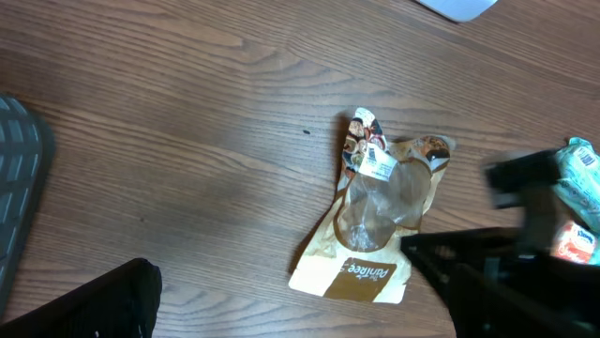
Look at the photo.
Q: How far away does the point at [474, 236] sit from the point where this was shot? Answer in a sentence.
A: By my estimate, the point at [474, 236] is 22.4 centimeters from the camera.
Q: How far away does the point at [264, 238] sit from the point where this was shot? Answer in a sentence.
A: By my estimate, the point at [264, 238] is 35.4 centimeters from the camera.
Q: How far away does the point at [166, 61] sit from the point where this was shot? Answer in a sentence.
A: By my estimate, the point at [166, 61] is 32.1 centimeters from the camera.
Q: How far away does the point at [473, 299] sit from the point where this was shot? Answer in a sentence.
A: By my estimate, the point at [473, 299] is 8.2 centimeters from the camera.
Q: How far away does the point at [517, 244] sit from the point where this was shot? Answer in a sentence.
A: By my estimate, the point at [517, 244] is 20.3 centimeters from the camera.
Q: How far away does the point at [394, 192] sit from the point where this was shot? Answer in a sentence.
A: By my estimate, the point at [394, 192] is 34.8 centimeters from the camera.
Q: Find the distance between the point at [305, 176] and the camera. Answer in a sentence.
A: Looking through the camera, the point at [305, 176] is about 35.6 centimeters away.
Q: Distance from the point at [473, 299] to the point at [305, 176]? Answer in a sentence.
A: The point at [305, 176] and the point at [473, 299] sit about 27.8 centimeters from each other.
